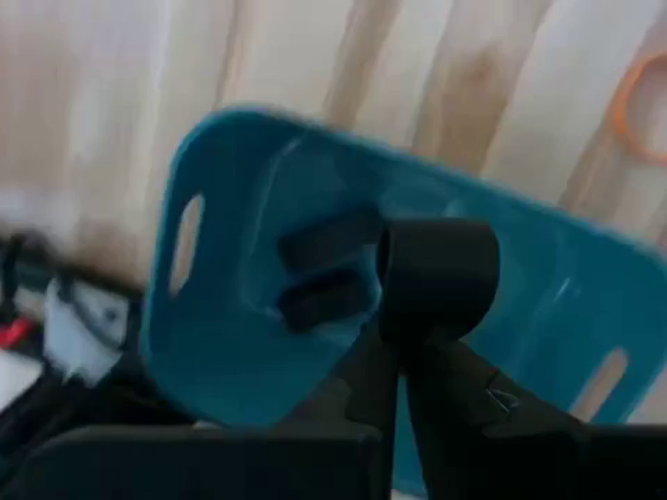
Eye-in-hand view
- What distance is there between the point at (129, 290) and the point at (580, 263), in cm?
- 25.9 centimetres
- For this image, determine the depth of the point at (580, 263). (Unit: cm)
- Its depth is about 22.4 centimetres.
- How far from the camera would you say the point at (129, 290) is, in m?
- About 0.283 metres from the camera.
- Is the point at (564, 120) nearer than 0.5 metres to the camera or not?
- yes
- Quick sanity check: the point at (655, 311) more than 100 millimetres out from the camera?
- yes
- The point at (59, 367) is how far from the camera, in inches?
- 11.0 inches from the camera.
